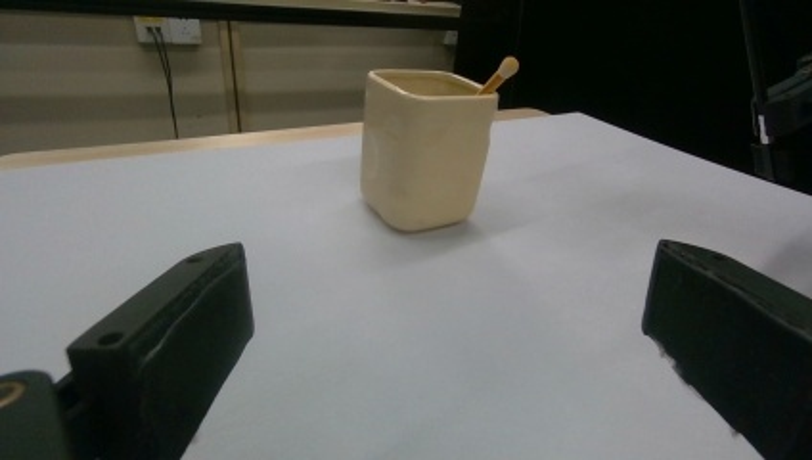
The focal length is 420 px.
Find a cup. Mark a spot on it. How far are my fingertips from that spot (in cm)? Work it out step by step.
Where the fingertips would meet: at (442, 257), depth ≈ 11.4 cm
Cup: at (428, 114), depth ≈ 27.7 cm
Ahead = object depth - fingertip depth = 27.7 - 11.4 = 16.3 cm
Right of the fingertips ≈ 0.4 cm
Down from the fingertips ≈ -8.5 cm
Distance = sqrt(ahead^2 + right^2 + down^2) = sqrt(16.3^2 + 0.4^2 + (-8.5)^2) = 18.4 cm
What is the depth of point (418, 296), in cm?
27.1
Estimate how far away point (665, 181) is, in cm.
49.3
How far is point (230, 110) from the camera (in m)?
1.417
